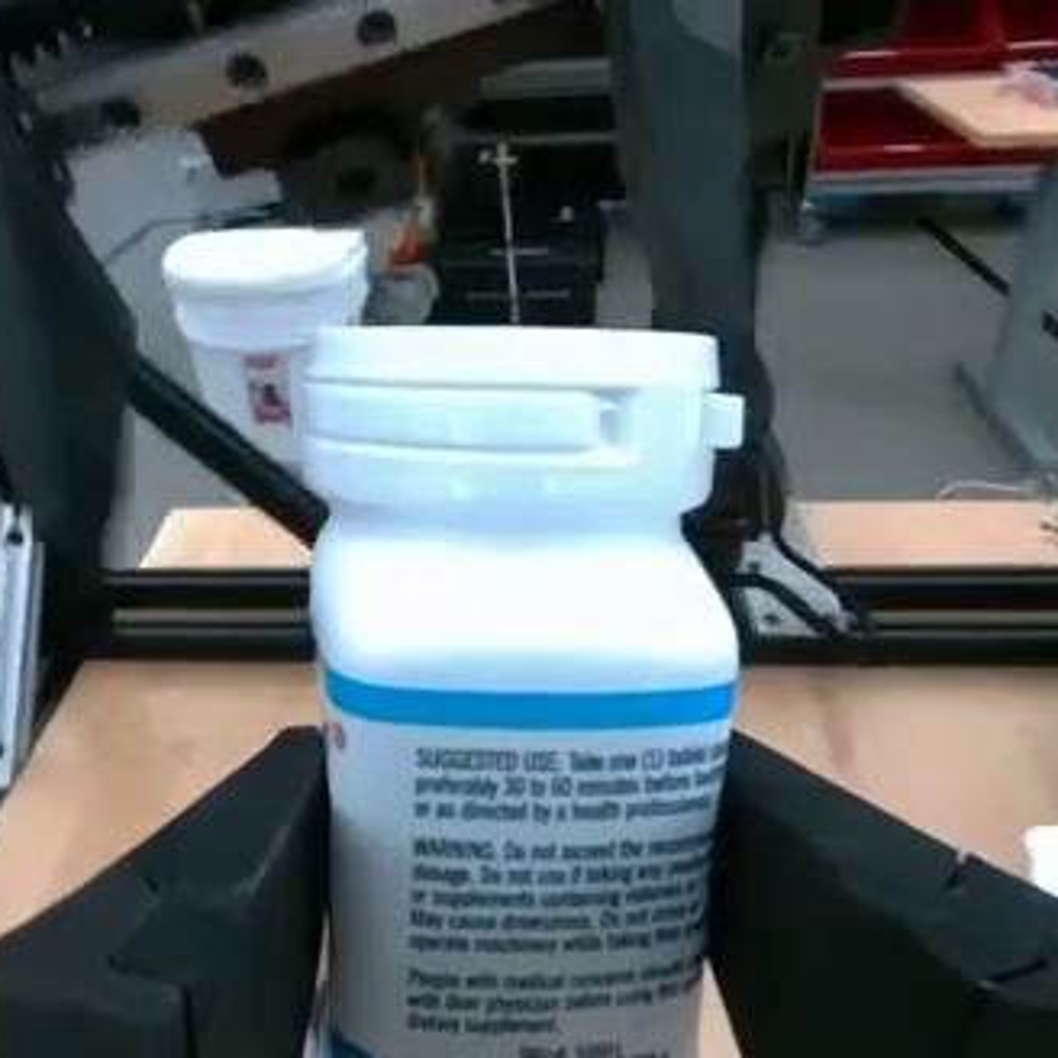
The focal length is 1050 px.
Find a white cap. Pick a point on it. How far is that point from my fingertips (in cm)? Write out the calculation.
Where the fingertips would meet: pixel (498, 763), depth ≈ 10.9 cm
White cap: pixel (527, 417), depth ≈ 8.3 cm
Ahead = object depth - fingertip depth = 8.3 - 10.9 = -2.6 cm
Right of the fingertips ≈ 0.0 cm
Down from the fingertips ≈ -3.2 cm
Straight-line distance = √(ahead² + right² + down²) = √((-2.6)² + 0.0² + (-3.2)²) = 4.1 cm
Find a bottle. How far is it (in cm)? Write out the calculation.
Pixel: (527, 640)
Edges: (327, 745), (724, 745)
Apparent span = 724 - 327 = 397 px
Actual span ≈ 3.3 cm
Depth = focal length · actual span / apparent span = 1050 · 3.3 / 397 = 8.7 cm
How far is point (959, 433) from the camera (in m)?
2.556
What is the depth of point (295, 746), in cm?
9.8
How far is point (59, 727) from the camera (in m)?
0.575
